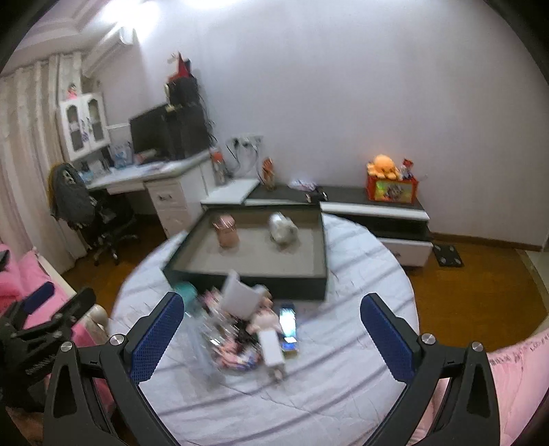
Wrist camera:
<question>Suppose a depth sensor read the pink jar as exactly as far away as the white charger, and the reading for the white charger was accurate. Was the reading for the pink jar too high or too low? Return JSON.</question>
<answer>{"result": "too low"}</answer>
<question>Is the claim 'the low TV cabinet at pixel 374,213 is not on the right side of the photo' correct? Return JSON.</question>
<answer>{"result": "no"}</answer>
